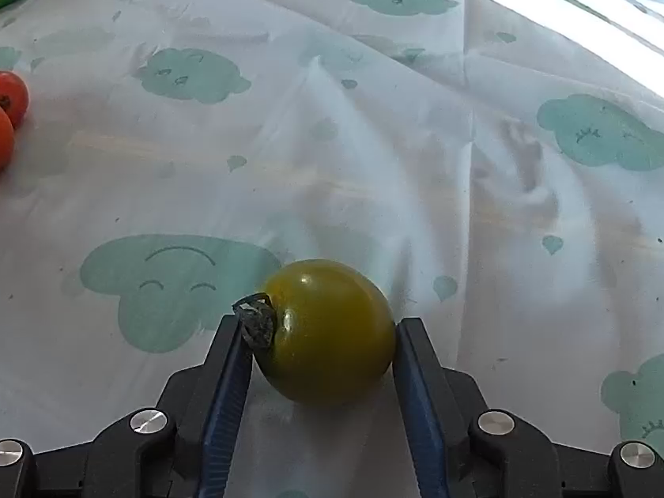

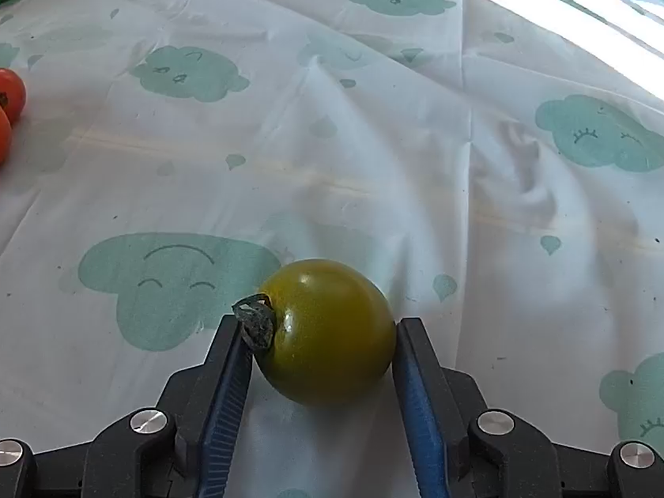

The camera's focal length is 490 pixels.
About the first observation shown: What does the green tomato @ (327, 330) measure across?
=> 3.4 centimeters.
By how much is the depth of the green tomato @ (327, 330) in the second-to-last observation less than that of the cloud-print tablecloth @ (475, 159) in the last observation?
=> 7.3 centimeters.
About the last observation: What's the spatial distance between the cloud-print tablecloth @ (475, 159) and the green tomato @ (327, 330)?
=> 10.3 centimeters.
